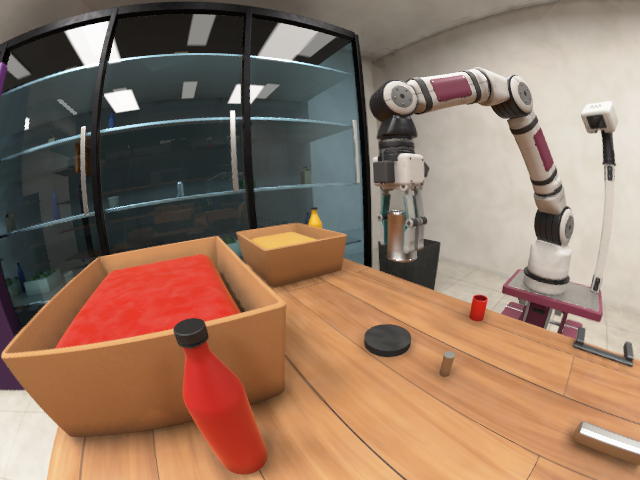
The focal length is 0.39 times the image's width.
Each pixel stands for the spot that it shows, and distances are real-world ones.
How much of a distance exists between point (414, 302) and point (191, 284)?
0.57 meters

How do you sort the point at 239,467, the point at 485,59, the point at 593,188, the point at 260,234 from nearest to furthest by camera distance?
the point at 239,467 → the point at 260,234 → the point at 593,188 → the point at 485,59

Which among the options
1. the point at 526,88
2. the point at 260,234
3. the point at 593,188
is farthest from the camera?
the point at 593,188

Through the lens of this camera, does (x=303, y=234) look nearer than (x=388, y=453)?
No

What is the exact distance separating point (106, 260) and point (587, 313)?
1.44 meters

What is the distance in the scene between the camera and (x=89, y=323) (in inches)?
11.20

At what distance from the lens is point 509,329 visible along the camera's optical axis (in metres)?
0.44

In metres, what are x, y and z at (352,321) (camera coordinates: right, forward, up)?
(0.079, 0.583, -0.199)

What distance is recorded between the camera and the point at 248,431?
20.1cm

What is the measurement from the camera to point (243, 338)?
0.29m

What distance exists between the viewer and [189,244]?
758 mm

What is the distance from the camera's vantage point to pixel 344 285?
0.80 meters

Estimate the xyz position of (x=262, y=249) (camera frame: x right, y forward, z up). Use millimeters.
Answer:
(-181, 770, -30)

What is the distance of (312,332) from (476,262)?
10.011 feet

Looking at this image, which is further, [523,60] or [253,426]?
[523,60]

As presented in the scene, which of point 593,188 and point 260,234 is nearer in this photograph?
point 260,234

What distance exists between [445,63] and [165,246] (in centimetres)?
373.7

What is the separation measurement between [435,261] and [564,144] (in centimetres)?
196.9

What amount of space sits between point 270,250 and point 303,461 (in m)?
0.60

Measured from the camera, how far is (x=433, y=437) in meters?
0.24

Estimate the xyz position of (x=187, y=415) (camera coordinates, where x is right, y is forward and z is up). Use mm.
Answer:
(-198, 270, -262)

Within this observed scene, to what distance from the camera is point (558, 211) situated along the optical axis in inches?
17.94

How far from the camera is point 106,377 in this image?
19.7 centimetres
